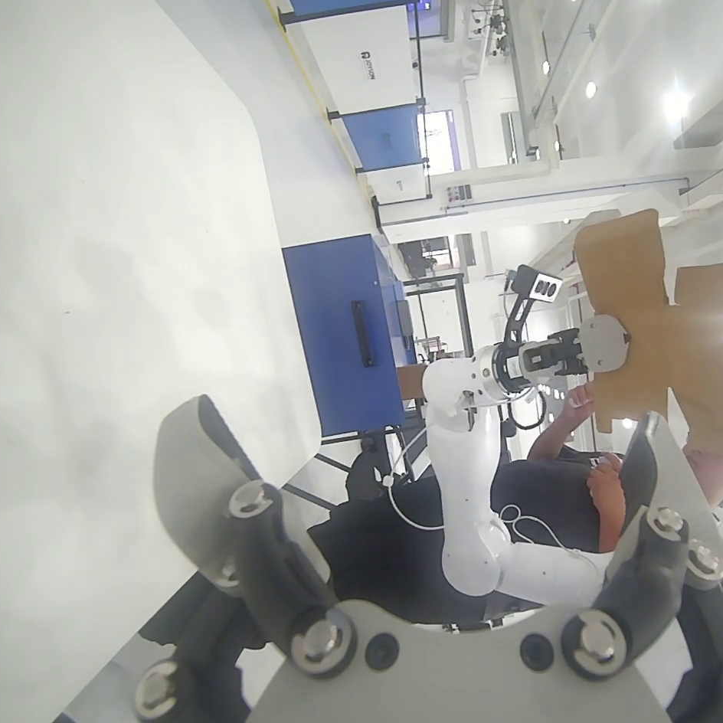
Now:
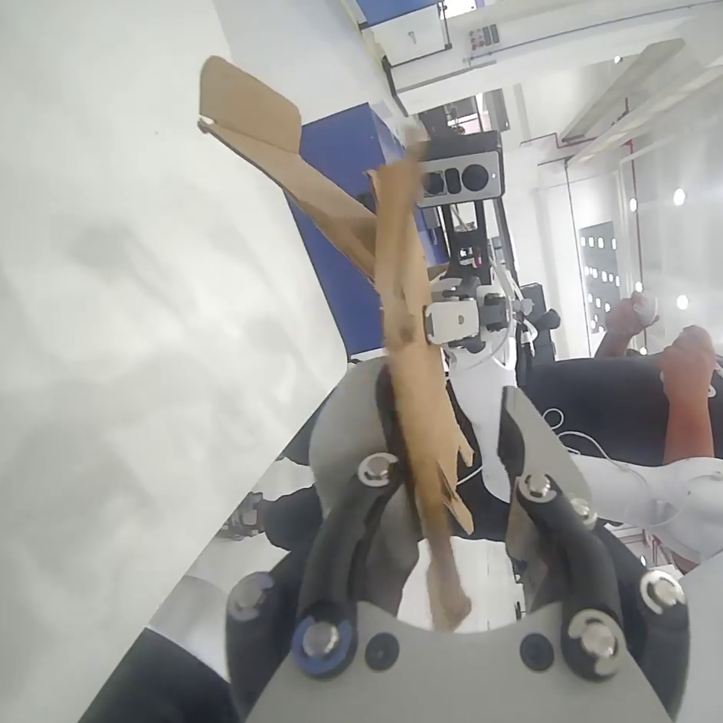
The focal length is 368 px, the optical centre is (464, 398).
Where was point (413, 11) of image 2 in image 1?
[402, 165]
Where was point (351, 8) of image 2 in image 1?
[350, 155]
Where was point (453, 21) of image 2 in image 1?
[434, 178]
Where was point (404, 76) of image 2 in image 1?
[389, 214]
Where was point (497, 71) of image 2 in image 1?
[468, 220]
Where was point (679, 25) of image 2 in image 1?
[616, 199]
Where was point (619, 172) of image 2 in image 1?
[567, 307]
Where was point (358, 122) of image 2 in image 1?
[360, 247]
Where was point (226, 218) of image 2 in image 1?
[246, 304]
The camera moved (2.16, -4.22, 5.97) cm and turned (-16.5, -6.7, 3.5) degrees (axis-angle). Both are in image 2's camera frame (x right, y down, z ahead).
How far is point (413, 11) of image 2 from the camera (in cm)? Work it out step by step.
In image 1: (402, 165)
Lens distortion: too large to triangulate
Depth ≈ 400.4 cm
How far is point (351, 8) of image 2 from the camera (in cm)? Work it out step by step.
In image 1: (350, 155)
Lens distortion: too large to triangulate
Depth ≈ 368.7 cm
